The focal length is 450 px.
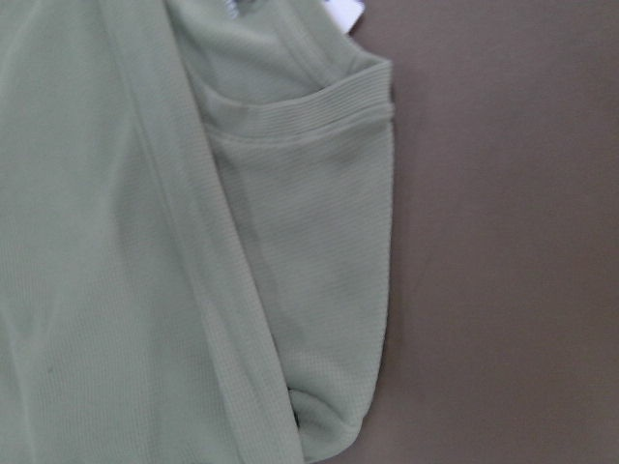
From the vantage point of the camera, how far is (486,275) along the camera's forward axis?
0.665ft

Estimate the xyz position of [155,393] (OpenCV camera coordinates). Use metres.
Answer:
(-0.086, 0.091, 0.248)

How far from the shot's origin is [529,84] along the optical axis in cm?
19.8

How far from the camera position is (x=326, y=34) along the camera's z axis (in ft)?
0.736

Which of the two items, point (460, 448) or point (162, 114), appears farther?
point (162, 114)

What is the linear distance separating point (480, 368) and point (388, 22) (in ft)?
0.555

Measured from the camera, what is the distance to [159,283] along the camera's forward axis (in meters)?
0.250

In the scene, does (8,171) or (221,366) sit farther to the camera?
(8,171)

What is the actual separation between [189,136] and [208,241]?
59 mm

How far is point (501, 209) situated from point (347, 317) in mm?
87

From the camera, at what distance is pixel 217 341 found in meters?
0.236

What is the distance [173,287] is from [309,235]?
0.084 meters

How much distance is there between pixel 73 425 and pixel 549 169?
287 millimetres

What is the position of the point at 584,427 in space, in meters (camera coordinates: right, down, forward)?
(0.117, 0.084, 0.190)

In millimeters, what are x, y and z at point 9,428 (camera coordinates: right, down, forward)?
(-193, 127, 284)

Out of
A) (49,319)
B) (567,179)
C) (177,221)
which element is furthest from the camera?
(49,319)

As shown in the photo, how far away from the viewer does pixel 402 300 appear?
0.213 metres

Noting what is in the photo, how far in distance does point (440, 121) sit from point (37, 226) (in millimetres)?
246

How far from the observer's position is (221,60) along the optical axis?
0.242 meters

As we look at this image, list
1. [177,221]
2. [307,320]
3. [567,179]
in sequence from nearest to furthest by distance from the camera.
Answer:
[567,179]
[307,320]
[177,221]

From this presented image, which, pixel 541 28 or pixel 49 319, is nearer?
pixel 541 28

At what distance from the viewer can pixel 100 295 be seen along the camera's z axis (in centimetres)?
25.9

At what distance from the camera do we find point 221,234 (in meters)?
0.238
